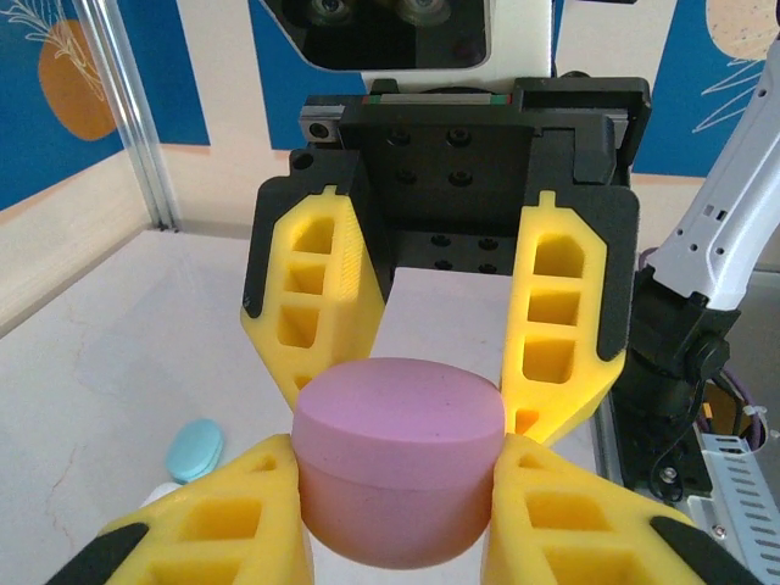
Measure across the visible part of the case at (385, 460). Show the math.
Actual size ≈ 3.3 cm
Edge pixels: (293, 447), (493, 477)
Apparent size = √((493 − 293)² + (477 − 447)²) = 202 px
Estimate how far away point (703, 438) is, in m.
0.449
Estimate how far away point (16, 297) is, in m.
0.633
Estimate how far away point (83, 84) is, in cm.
69.8
